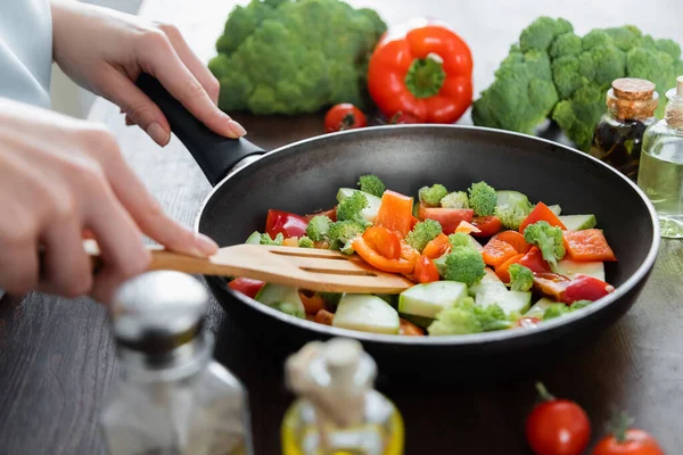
Q: For this photo, is the red bell pepper seen at (421, 72) or the metal shaker lid closer to the camera?
A: The metal shaker lid.
Q: I'm wondering whether the metal shaker lid is less wide than 3 in. (Y/N)
A: Y.
Q: How wide is the red bell pepper seen at (421, 72) where the fingers would close on it? I need it in inches.
A: 3.2 in.
Q: Is it the glass oil bottle seen at (625, 124) or the wooden spatula that's closer to the camera?
A: The wooden spatula.
Q: Need to know the nearer one: the broccoli floret seen at (469, 319) or the black frying pan.
A: The broccoli floret.
